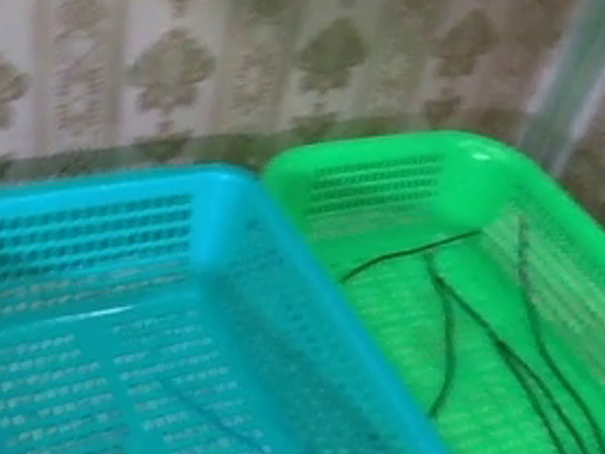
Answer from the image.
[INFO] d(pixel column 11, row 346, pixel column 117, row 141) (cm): 17.3
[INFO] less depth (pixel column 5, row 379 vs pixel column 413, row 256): pixel column 5, row 379
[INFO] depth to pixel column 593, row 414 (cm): 66.7
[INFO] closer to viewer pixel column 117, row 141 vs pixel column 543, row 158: pixel column 117, row 141
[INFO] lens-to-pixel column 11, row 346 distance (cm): 59.6
